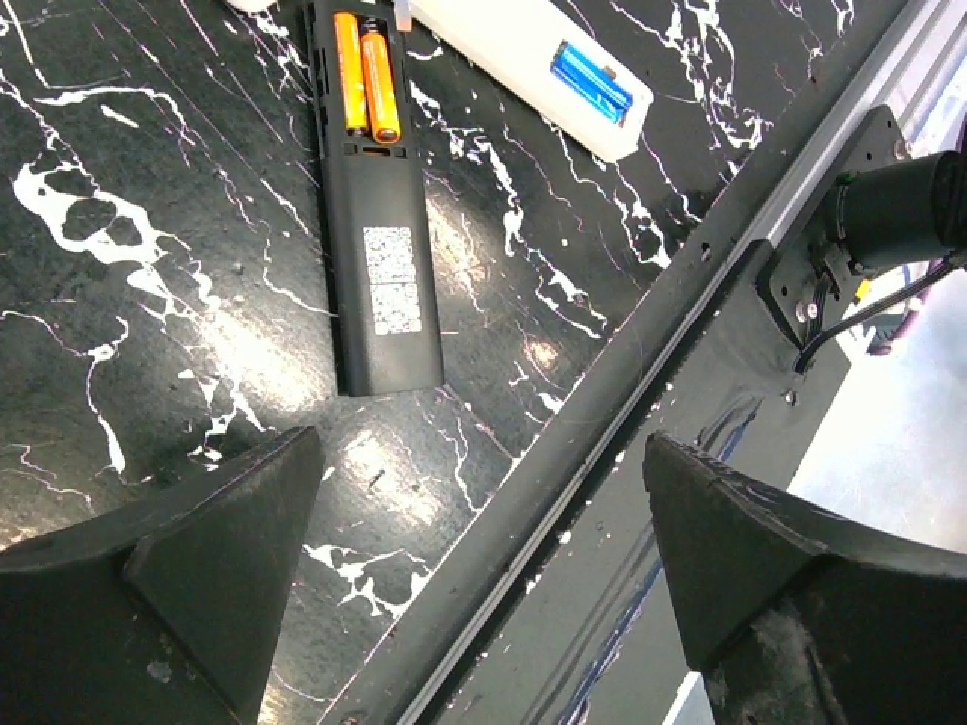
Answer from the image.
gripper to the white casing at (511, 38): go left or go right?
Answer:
right
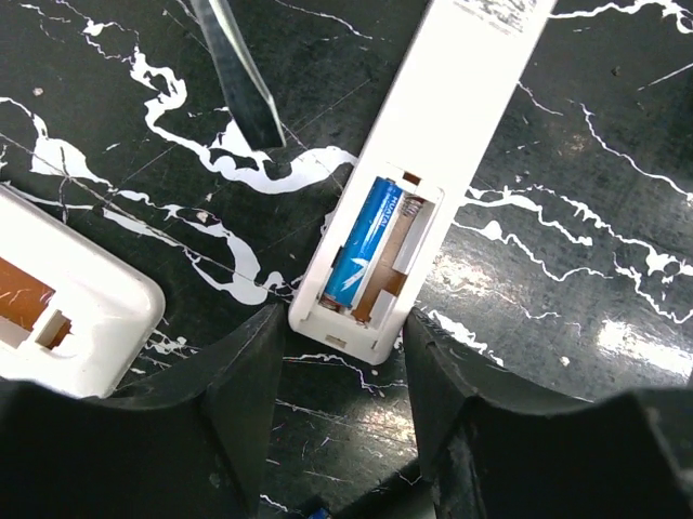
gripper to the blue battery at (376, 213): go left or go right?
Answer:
right
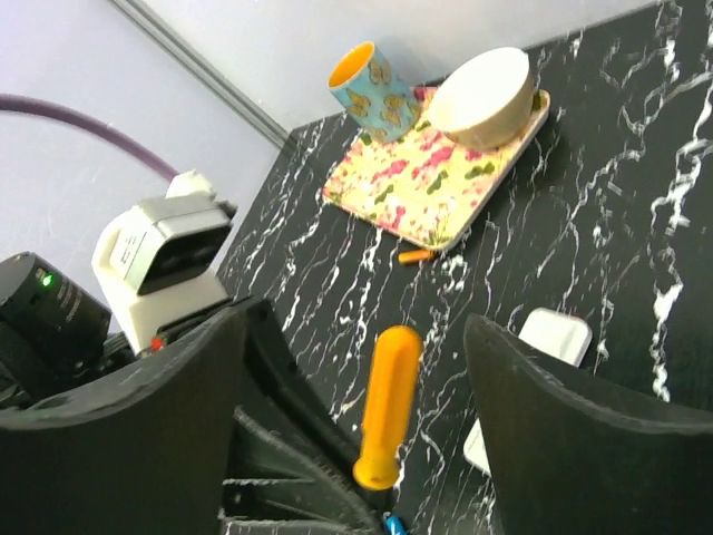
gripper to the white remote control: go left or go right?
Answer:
right
